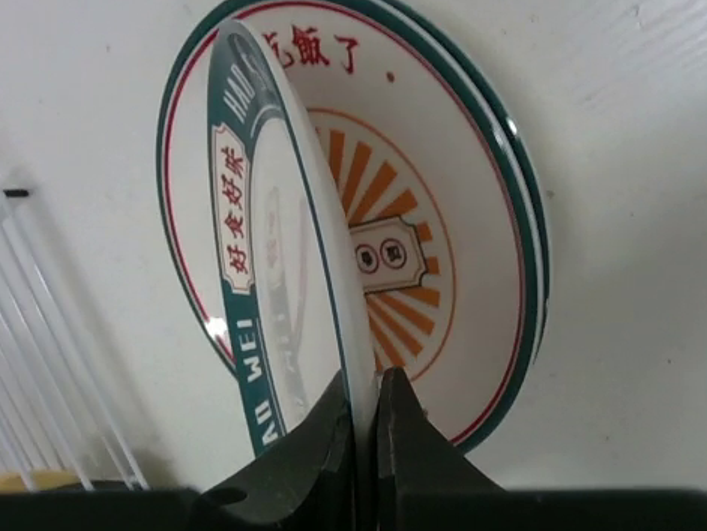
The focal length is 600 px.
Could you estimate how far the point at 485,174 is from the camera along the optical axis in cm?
16.9

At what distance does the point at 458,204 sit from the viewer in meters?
0.181

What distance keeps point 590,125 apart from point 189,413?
271 millimetres

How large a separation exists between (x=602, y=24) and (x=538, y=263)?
0.066 metres

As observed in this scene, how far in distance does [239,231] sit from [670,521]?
8.70 inches

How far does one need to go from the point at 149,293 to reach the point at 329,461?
26.5cm

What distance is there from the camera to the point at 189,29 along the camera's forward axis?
24.9cm

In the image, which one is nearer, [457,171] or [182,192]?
[457,171]

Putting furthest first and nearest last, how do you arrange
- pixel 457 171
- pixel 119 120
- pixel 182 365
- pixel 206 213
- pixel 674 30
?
pixel 182 365 → pixel 119 120 → pixel 206 213 → pixel 457 171 → pixel 674 30

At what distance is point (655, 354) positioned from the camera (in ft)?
0.573

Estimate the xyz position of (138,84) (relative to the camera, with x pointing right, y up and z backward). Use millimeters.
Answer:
(-96, 81, -277)

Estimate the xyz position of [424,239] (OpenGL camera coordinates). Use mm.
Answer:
(23, 8, -195)

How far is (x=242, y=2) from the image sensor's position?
0.198 meters

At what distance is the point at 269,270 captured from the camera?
0.758ft

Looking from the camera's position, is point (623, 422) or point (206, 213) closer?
point (623, 422)

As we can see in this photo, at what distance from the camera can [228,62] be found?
0.662 feet

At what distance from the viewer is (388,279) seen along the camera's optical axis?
208mm

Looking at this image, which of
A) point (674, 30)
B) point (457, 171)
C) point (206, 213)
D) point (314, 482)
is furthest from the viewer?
point (206, 213)

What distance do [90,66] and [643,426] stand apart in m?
0.284

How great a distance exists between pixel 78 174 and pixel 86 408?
0.181 m

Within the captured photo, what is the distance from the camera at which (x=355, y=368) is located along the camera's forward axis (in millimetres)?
121

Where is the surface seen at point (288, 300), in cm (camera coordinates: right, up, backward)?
(-2.4, -1.3, -22.5)

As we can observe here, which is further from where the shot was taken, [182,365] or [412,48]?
[182,365]
